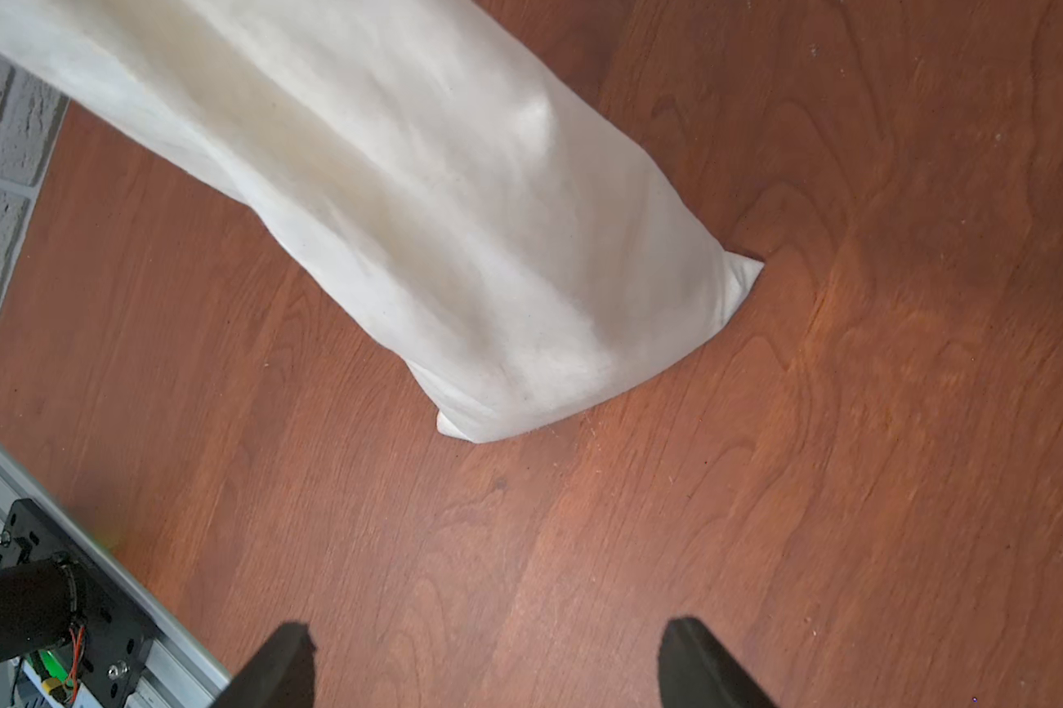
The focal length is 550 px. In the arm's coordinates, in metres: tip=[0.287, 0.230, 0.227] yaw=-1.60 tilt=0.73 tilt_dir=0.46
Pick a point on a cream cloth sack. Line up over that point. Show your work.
Cream cloth sack: at (238, 4)
Spot straight below the gripper: (655, 510)
Gap right in the picture: about -0.042 m
Gap up in the picture: about 0.110 m
Picture right, in the arm's axes = (cos(yaw), sin(yaw)) = (cos(-1.60), sin(-1.60)) = (-0.029, -1.000)
Picture up, in the arm's axes = (-sin(yaw), cos(yaw)) = (1.000, -0.029)
Move = gap right * picture right + gap up * picture up = -0.042 * (-0.029, -1.000) + 0.110 * (1.000, -0.029) = (0.111, 0.039) m
New position = tip + move = (0.287, 0.230) + (0.111, 0.039) = (0.398, 0.269) m
Distance to move = sqrt(0.111^2 + 0.039^2) = 0.118 m
Lined up before moving (within 0.02 m)? 0.118 >= 0.02, so no
